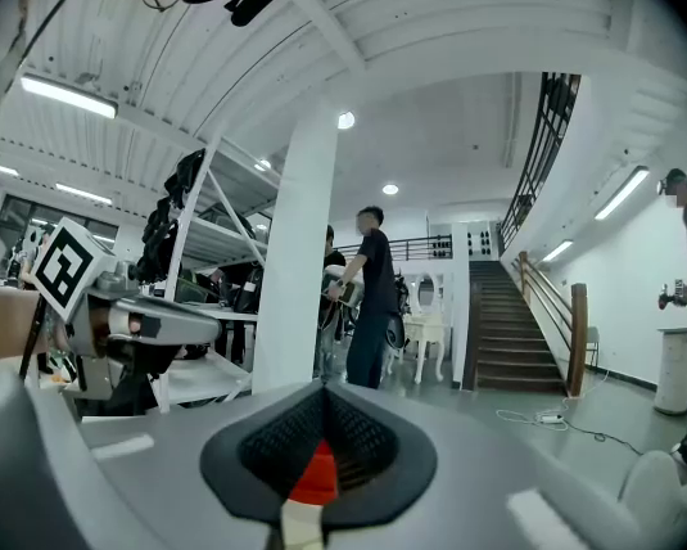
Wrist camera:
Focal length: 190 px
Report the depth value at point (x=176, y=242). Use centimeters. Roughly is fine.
~65 cm
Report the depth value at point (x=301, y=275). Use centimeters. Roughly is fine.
~100 cm
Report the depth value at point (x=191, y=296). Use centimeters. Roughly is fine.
~108 cm
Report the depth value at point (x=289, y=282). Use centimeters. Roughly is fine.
~96 cm
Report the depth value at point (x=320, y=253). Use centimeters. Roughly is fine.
~110 cm
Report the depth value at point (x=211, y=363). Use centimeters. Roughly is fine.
~113 cm
